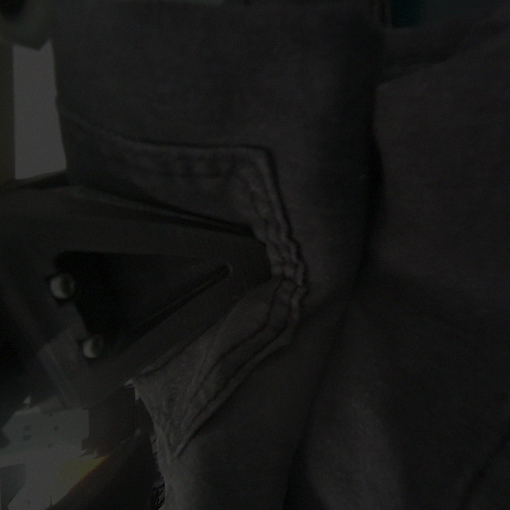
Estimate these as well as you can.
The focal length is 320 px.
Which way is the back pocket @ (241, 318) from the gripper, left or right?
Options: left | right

left

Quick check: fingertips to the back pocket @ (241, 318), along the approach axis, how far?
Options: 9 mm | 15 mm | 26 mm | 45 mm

26 mm

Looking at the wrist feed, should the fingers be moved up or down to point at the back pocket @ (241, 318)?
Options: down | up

up

